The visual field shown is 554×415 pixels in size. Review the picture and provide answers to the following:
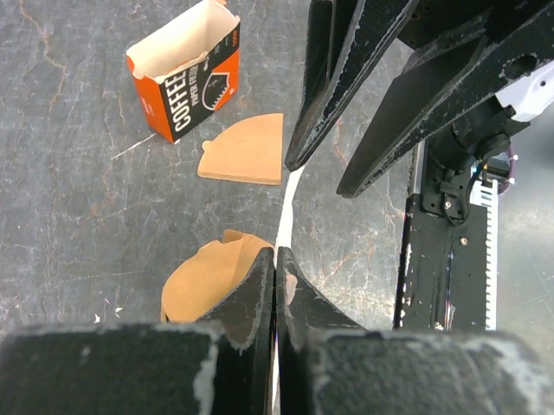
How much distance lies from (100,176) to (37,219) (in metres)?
0.09

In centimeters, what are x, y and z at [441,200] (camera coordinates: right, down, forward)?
(23.4, -1.1, 52.9)

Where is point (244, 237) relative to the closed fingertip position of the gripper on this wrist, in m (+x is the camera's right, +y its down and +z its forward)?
(-0.025, 0.005, 0.151)

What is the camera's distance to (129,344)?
3.2cm

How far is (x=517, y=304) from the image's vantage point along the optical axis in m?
0.49

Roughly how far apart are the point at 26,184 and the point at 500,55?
0.54 m

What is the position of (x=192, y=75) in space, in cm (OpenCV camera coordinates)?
(-9.9, -15.5, 44.1)

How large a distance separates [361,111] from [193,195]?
28.8 cm

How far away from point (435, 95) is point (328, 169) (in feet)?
1.34

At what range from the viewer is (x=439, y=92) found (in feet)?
0.42

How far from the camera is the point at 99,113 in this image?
0.53 meters

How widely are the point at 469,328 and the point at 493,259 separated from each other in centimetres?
10.7

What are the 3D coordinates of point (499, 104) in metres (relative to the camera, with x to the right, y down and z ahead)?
(0.254, -0.118, 0.422)

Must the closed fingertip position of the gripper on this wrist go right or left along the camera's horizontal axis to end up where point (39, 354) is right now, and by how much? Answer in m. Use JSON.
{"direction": "left", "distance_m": 0.020}

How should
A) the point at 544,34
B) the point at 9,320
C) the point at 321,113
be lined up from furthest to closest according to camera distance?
the point at 9,320
the point at 321,113
the point at 544,34

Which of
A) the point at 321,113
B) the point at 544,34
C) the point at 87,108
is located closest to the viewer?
the point at 544,34

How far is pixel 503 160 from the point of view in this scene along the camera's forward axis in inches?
22.20

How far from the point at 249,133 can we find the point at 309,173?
0.10 meters

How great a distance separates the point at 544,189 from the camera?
564 millimetres

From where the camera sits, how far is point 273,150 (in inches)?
21.19

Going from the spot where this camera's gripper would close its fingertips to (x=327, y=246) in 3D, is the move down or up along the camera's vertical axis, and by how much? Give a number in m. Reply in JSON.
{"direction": "down", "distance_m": 0.033}

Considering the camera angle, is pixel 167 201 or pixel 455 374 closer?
pixel 455 374

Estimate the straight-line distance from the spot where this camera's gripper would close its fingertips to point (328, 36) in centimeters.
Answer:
9.2

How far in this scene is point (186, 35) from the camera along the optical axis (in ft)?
1.53

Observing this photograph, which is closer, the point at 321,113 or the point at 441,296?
the point at 321,113

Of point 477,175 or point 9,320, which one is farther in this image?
point 477,175

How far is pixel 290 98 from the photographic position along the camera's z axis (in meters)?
0.57
